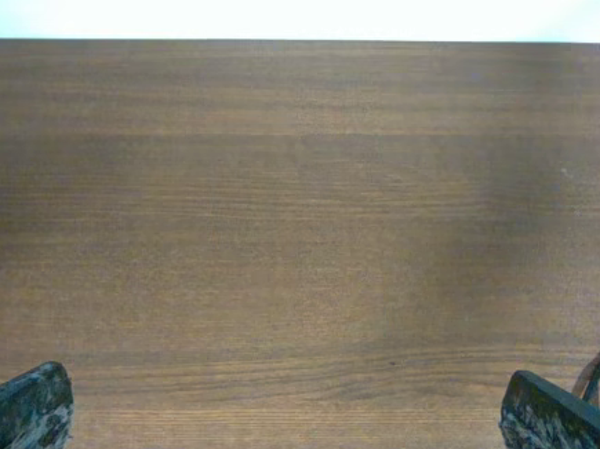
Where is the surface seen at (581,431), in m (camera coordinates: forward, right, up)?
(0.072, 0.046, -0.034)

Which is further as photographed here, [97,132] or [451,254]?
[97,132]

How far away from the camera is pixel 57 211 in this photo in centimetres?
44.2

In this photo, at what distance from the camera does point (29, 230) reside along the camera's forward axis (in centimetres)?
43.2

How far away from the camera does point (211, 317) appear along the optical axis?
0.399 m

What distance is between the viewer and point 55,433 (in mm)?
86

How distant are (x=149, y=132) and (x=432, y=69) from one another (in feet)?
1.122

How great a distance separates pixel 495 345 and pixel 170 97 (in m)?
0.428

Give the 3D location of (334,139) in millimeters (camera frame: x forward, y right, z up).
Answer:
(495, 37, 93)

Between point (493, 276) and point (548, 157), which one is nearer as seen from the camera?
point (493, 276)

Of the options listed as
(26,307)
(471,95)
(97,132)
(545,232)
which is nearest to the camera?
(26,307)

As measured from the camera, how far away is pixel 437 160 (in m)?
0.487

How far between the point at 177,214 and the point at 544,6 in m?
0.484

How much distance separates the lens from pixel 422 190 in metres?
0.469

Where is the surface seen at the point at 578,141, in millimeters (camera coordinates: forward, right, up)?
(506, 314, 94)

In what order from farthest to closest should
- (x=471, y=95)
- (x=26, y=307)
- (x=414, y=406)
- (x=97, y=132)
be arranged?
1. (x=471, y=95)
2. (x=97, y=132)
3. (x=26, y=307)
4. (x=414, y=406)

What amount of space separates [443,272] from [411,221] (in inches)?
2.35

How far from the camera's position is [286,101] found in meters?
0.517

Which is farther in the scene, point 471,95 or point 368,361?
point 471,95

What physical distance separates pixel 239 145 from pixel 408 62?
237mm

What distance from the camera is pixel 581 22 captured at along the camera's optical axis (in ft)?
1.806

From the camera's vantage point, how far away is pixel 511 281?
1.395ft

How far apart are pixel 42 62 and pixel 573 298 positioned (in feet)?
2.085
